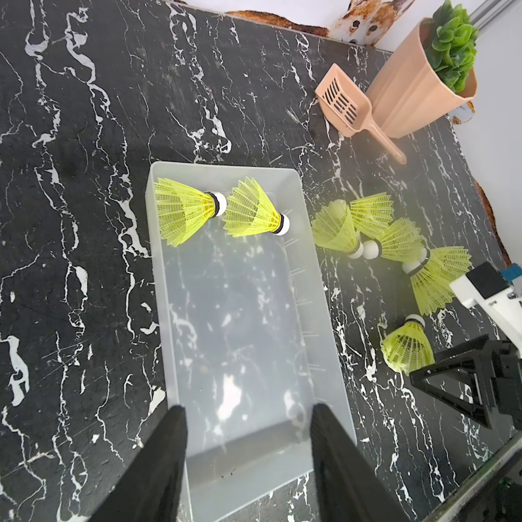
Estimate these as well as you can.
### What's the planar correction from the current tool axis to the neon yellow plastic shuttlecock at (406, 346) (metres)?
It's 0.217 m to the right and 0.203 m down in the gripper's frame.

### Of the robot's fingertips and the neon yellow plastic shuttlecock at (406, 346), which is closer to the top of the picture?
The neon yellow plastic shuttlecock at (406, 346) is nearer the top of the picture than the robot's fingertips.

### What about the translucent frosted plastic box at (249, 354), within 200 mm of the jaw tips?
No

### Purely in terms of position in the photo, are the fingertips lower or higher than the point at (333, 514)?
In the photo, the fingertips appear higher than the point at (333, 514).

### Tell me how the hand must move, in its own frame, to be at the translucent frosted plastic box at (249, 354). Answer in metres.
Measured from the fingertips in the gripper's own frame, the translucent frosted plastic box at (249, 354) lies 0.001 m to the left, 0.151 m down and 0.181 m forward.

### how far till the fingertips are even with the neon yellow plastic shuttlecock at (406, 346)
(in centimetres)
Approximately 24.6 cm.

